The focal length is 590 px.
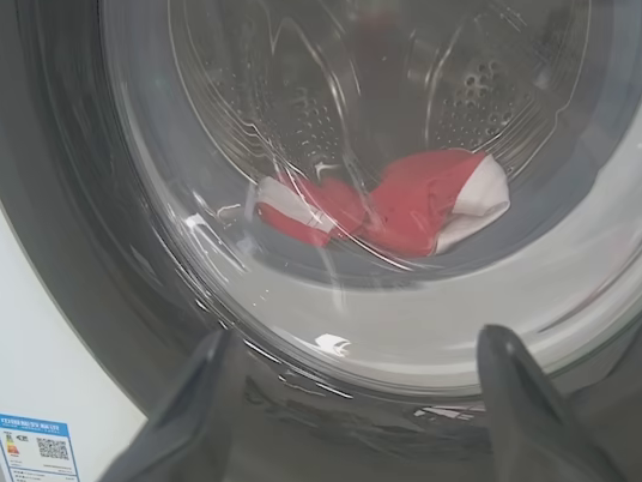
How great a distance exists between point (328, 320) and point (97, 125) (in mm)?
213

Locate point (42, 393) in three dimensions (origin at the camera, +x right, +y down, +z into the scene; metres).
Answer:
(-0.239, 0.133, 0.505)

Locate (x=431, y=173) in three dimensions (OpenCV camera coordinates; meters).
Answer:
(0.086, -0.051, 0.450)

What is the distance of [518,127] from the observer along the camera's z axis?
1.371 ft

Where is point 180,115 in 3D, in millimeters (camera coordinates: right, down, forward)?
(-95, -84, 412)

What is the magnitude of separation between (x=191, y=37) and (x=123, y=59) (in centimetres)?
4.5

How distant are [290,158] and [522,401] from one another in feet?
1.269

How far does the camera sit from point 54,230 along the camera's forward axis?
15.32 inches

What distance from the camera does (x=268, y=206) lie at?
17.74 inches

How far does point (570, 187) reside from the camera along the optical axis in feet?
1.303

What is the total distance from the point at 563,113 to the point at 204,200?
259 millimetres

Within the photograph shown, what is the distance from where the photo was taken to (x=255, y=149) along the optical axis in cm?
44.2

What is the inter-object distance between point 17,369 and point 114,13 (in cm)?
30.5

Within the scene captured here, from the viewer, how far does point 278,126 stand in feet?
1.446

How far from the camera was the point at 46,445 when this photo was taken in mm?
538

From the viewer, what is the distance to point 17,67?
1.142 feet

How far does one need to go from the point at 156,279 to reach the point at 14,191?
0.335ft

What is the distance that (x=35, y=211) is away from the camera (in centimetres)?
38.5
